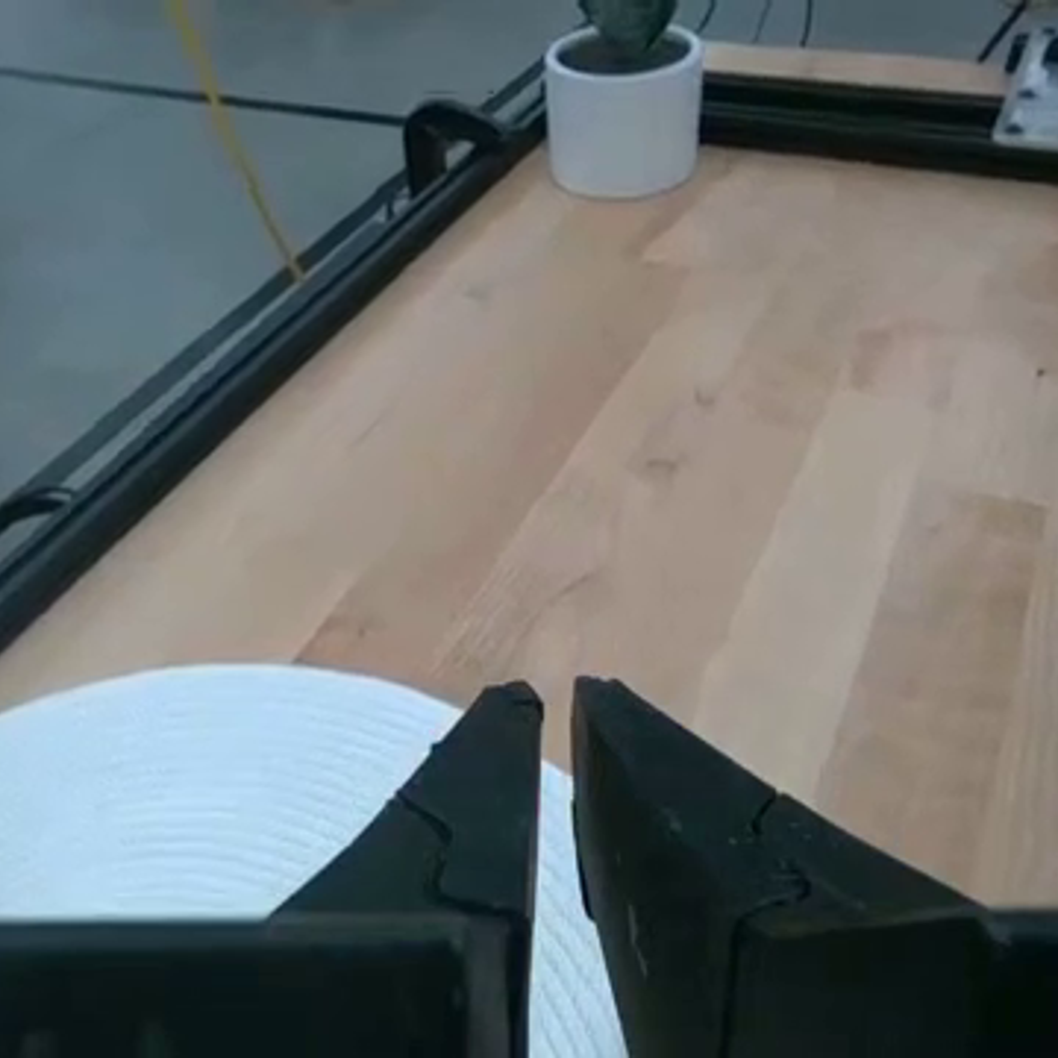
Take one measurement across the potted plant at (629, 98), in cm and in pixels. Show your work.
Physical size ≈ 8.9 cm
Edges: (548, 98), (697, 98)
Apparent size = 697 − 548 = 149 px
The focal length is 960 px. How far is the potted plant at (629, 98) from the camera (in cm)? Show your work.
Depth = focal length × physical size ÷ apparent size = 960 × 8.9 ÷ 149 = 57.3 cm
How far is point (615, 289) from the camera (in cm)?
52.0
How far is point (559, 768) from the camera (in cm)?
31.6
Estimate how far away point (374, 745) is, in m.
0.328
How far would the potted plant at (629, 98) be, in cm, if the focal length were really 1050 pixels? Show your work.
Depth = focal length × physical size ÷ apparent size = 1050 × 8.9 ÷ 149 = 62.7 cm
